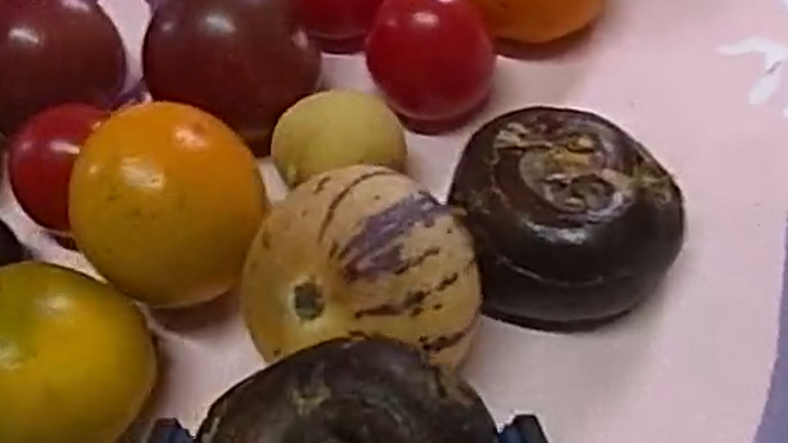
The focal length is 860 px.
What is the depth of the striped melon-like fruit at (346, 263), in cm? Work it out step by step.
Physical span ~ 3.8 cm
Opposite edges: (247, 259), (477, 269)
Span in pixels = sqrt((477 - 247)**2 + (269 - 259)**2) = 230 px
Distance from the camera = focal length * physical span / span in pixels = 860 * 3.8 / 230 = 14.2 cm
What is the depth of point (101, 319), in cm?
13.9
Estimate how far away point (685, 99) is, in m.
0.193
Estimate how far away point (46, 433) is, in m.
0.136
